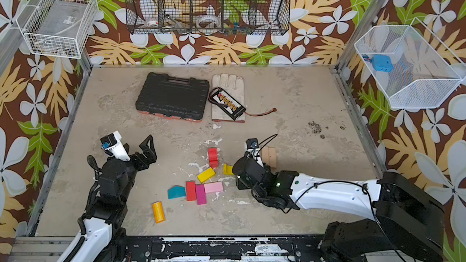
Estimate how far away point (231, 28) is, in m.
0.980
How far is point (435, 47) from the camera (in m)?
0.751
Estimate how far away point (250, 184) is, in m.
0.667
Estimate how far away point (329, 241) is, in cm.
65.2
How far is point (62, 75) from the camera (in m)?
1.052
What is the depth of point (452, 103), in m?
0.699
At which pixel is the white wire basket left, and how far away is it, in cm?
(59, 25), 86.4 cm
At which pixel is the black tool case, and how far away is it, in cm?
(187, 98), 106.2 cm
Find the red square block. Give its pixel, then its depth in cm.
(190, 191), 86.3 cm
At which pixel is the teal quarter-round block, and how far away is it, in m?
(176, 191), 0.849 m
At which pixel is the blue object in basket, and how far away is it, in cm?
(382, 63), 87.4 cm
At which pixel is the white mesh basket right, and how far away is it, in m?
(414, 70), 0.829 m
